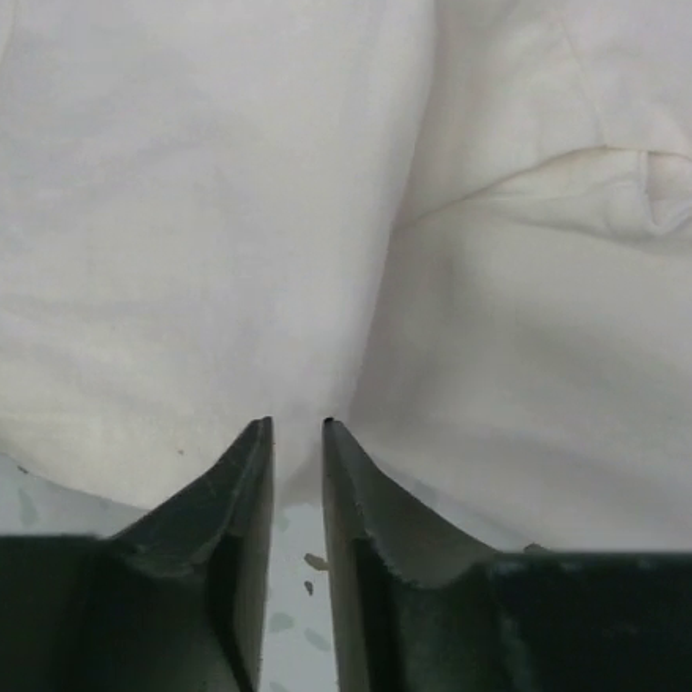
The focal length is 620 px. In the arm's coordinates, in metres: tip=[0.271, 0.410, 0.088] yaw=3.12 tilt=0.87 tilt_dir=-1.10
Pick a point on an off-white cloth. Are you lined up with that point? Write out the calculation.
Off-white cloth: pixel (159, 268)
Going straight down, the gripper lands at: (401, 387)
Offset right in the picture ≈ -0.061 m
Offset up in the picture ≈ 0.040 m
Picture right, in the arm's axes = (cos(yaw), sin(yaw)) = (cos(3.12), sin(3.12)) = (-1.000, 0.022)
Picture up, in the arm's axes = (-sin(yaw), cos(yaw)) = (-0.022, -1.000)
Move = offset right × picture right + offset up × picture up = -0.061 × (-1.000, 0.022) + 0.040 × (-0.022, -1.000) = (0.060, -0.041) m
Goal = tip + move = (0.271, 0.410) + (0.060, -0.041) = (0.331, 0.369) m
Length of the move = √(0.060² + (-0.041)²) = 0.073 m
Lined up (within 0.02 m)? 0.073 ≥ 0.02, so no
